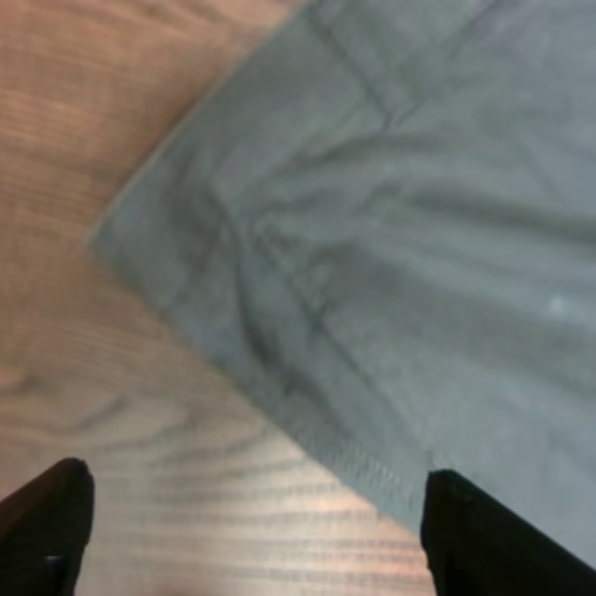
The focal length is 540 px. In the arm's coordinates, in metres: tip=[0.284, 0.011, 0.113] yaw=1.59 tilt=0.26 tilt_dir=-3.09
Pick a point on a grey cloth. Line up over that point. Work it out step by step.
Grey cloth: pixel (449, 225)
Going straight down, the gripper lands at: (261, 323)
Offset right in the image ≈ 0.072 m
Offset up in the image ≈ 0.040 m
Image right, in the arm's axes = (cos(yaw), sin(yaw)) = (cos(1.59), sin(1.59)) = (-0.019, 1.000)
Image up, in the arm's axes = (-sin(yaw), cos(yaw)) = (-1.000, -0.019)
Move = offset right · image right + offset up · image up = 0.072 · (-0.019, 1.000) + 0.040 · (-1.000, -0.019) = (-0.041, 0.071) m
New position = tip + move = (0.284, 0.011) + (-0.041, 0.071) = (0.243, 0.082) m
Length of the move = √((-0.041)² + 0.071²) = 0.082 m
Lined up before moving (within 0.02 m)? 0.082 ≥ 0.02, so no
